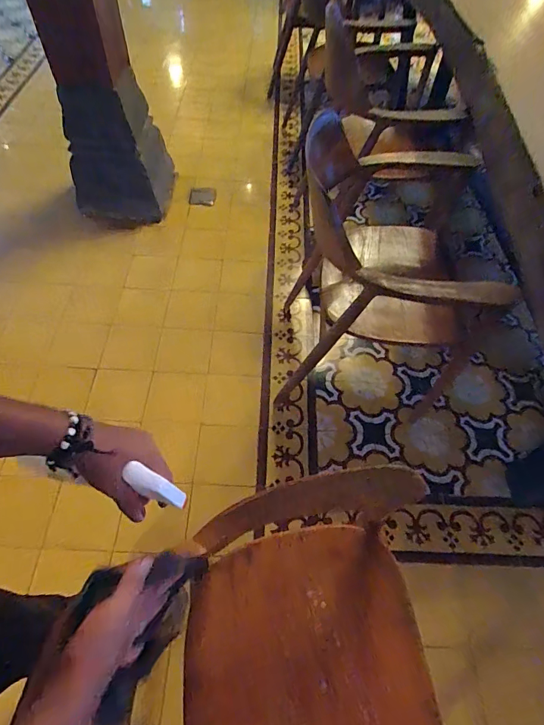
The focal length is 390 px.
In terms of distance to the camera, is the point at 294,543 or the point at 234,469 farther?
the point at 234,469

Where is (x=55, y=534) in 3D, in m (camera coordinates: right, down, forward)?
(-0.642, 0.509, 1.158)

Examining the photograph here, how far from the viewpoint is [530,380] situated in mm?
1555

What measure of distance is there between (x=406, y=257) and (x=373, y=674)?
3.648 feet

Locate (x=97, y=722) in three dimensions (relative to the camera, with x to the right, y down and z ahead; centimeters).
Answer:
(-18.9, 38.9, 42.2)

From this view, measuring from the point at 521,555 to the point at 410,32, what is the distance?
2.469 m

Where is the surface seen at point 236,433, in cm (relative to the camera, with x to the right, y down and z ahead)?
(-12.3, 24.7, 135.5)

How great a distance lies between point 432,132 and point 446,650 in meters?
1.720

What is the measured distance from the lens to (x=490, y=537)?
1217mm

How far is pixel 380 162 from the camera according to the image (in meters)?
1.216

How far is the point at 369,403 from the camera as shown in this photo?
4.772ft

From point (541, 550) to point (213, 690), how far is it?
1064 millimetres

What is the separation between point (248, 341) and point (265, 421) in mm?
366

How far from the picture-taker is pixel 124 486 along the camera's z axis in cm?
43.8

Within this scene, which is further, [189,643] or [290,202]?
[290,202]

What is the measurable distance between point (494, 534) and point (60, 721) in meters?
1.280

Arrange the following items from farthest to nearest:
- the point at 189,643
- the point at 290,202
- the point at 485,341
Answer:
1. the point at 290,202
2. the point at 485,341
3. the point at 189,643

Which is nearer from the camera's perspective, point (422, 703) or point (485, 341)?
point (422, 703)

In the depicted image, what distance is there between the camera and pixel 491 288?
0.873 metres

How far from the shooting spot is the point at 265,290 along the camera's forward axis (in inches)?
67.61

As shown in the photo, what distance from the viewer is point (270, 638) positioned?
0.722 metres

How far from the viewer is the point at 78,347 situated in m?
1.711

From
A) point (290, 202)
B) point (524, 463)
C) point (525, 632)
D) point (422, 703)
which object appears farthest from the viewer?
point (290, 202)
